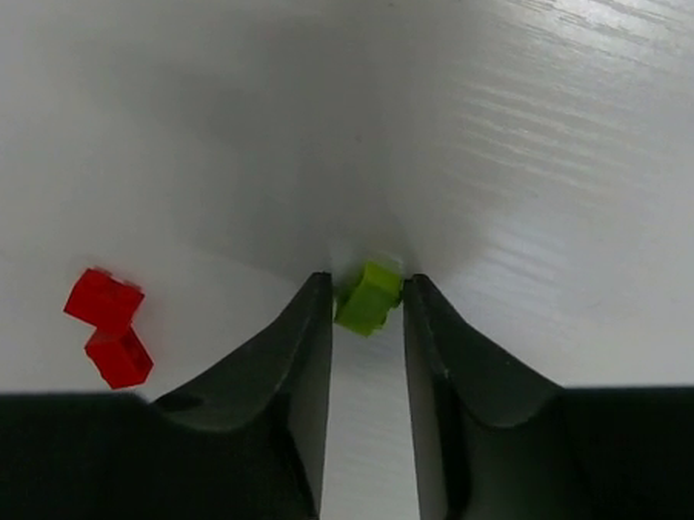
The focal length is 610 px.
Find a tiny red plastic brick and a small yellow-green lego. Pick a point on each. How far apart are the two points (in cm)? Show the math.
Tiny red plastic brick: pixel (106, 302), depth ≈ 15.0 cm
Small yellow-green lego: pixel (373, 296), depth ≈ 14.4 cm
Offset across the image ≈ 6.6 cm
Depth offset = 15.0 − 14.4 = 0.6 cm
Straight-line distance = √(offset across the image² + depth offset²) = √(6.6² + 0.6²) = 6.6 cm
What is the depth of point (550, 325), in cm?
15.4
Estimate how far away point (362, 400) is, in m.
0.168
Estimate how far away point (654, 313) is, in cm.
15.1
